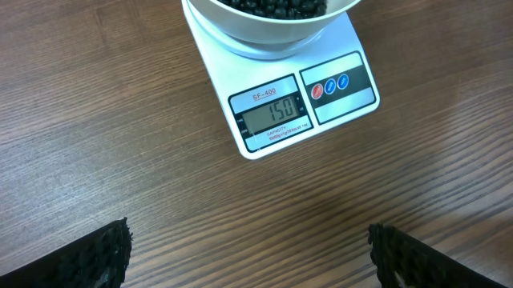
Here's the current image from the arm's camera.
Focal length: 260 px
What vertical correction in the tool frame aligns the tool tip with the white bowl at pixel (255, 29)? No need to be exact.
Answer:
Go 7 centimetres up.
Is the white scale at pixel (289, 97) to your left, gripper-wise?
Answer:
no
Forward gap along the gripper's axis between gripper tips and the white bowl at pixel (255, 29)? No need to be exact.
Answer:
About 12 centimetres.
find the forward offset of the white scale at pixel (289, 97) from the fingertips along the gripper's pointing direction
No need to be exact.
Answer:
Something like 17 centimetres.
